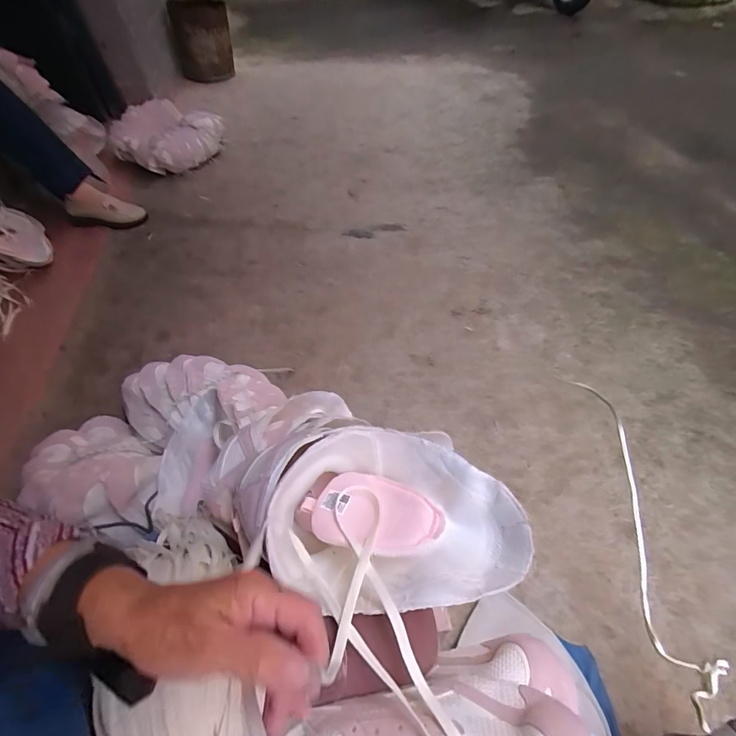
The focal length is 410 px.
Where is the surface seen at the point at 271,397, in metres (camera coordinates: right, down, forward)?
(-0.203, 0.061, 0.868)

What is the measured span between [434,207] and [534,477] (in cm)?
101.8

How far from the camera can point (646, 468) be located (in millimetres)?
858

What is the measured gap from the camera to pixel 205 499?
0.59 metres

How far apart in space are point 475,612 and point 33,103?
6.145 feet

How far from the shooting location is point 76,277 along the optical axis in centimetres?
133.9

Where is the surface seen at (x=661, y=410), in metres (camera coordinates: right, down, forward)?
(0.674, 0.097, 0.947)

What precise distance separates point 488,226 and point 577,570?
103.2 cm

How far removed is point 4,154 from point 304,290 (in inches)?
42.54

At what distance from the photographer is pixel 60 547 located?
27.2 cm

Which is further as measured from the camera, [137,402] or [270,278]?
[270,278]

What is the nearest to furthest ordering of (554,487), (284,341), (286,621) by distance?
(286,621) → (554,487) → (284,341)

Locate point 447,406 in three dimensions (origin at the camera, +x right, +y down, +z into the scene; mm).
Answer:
(180, 86, 935)

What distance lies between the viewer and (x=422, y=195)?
151.0cm

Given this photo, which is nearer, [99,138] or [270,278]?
[270,278]

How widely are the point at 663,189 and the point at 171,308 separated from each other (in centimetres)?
179.8

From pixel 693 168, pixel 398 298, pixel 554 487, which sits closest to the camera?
pixel 554 487

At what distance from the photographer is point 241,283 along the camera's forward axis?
1303mm

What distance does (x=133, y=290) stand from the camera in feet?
4.21

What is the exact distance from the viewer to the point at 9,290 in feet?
3.95

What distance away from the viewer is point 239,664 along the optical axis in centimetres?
22.1

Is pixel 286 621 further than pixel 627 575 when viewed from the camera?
No

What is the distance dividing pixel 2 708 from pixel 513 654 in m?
0.37
